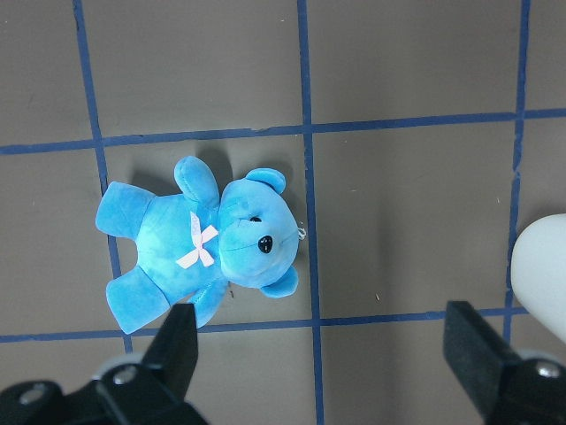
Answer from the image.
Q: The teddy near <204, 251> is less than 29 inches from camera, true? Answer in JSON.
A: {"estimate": true}
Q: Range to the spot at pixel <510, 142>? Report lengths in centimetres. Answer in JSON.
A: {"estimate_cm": 47.1}
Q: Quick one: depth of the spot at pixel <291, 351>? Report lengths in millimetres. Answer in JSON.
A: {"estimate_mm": 499}
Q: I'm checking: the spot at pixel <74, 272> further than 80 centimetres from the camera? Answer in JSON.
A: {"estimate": false}
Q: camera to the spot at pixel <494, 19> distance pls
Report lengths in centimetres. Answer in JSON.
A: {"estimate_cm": 45.1}
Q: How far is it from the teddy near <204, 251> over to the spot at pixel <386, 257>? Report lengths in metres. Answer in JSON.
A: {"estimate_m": 0.215}
